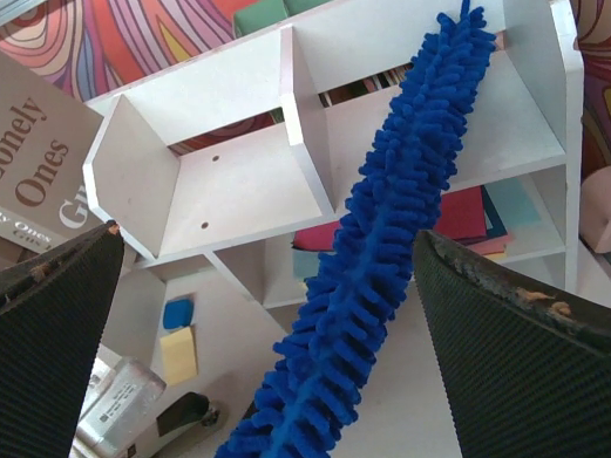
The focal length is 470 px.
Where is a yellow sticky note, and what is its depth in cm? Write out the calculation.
Location: (177, 344)
Opposite edges: (176, 332), (181, 382)
Span in the image = sqrt((181 - 176)^2 + (382 - 332)^2) = 50 px
True span: about 7.3 cm
Distance = focal length * true span / span in the image = 470 * 7.3 / 50 = 68.6 cm
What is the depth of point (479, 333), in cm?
10.4
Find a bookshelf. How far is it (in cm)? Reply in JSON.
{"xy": [224, 204], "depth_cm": 47.2}
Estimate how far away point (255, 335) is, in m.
0.650
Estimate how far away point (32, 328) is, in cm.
9.4
